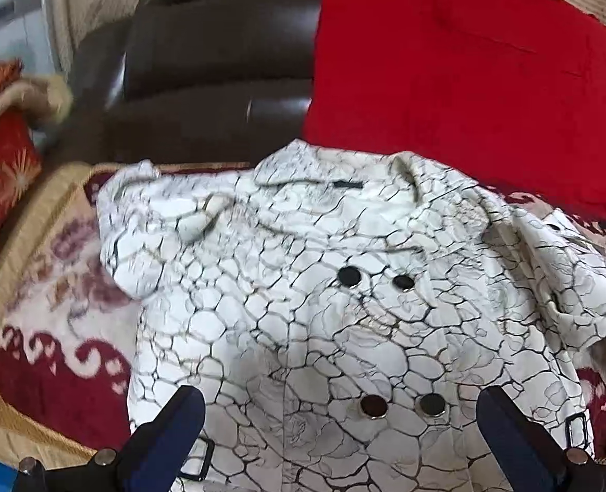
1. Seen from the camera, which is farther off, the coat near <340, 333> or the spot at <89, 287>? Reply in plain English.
The farther one is the spot at <89, 287>.
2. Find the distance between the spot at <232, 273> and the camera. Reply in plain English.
It's 33.3 centimetres away.
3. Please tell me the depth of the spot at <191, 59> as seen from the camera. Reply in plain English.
I'd estimate 58.2 centimetres.
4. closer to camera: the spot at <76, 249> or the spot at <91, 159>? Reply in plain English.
It looks like the spot at <76, 249> is nearer.
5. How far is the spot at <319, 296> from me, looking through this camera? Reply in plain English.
About 30.8 centimetres.
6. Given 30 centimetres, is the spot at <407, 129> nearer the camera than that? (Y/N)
N
